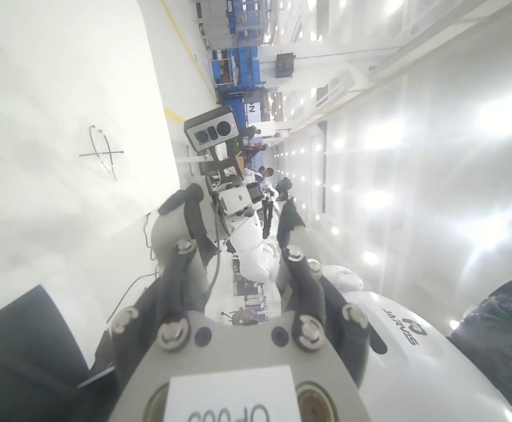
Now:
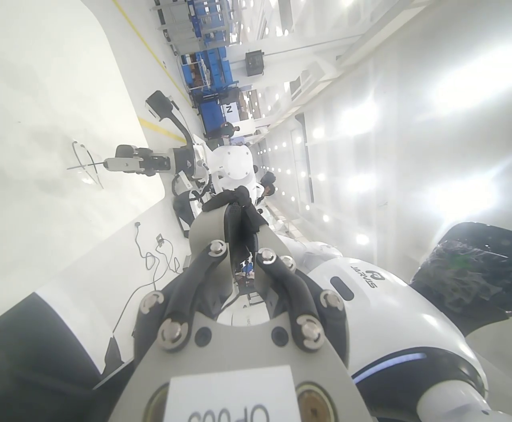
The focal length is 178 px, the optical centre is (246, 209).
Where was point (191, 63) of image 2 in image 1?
[221, 59]
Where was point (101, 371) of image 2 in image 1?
[89, 367]
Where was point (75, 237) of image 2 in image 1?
[77, 234]
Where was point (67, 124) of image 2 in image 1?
[88, 106]
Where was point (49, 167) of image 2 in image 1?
[59, 152]
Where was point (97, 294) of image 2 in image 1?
[98, 280]
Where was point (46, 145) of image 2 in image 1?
[60, 126]
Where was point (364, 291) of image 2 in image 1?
[401, 346]
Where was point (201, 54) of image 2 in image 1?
[232, 51]
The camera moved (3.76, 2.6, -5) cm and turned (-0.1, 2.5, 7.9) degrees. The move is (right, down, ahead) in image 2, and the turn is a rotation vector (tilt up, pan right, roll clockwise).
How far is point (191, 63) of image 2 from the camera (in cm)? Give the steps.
Match in image 1: (221, 59)
Lens distortion: small
With the camera's turn undone = (221, 59) rotated by (0.1, -2.5, -7.9) degrees = (192, 62)
Disparity in x = 192 - 191 = 1 px, too small to triangulate
Depth by eye ≈ 439.8 cm
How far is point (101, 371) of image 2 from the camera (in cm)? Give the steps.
Match in image 1: (89, 367)
Lens distortion: small
With the camera's turn undone = (89, 367) rotated by (0.1, -2.5, -7.9) degrees = (99, 394)
Disparity in y = 394 - 371 = 23 px
Pixels from centre = 394 - 209 = 185 px
Depth = (focal length · move down - pixels from centre · move ahead) / disparity = (178 · 2.6 - 185 · (-5)) / 23 = (462.8 - (-925)) / 23 = 1387.8 / 23 = 60.3 cm
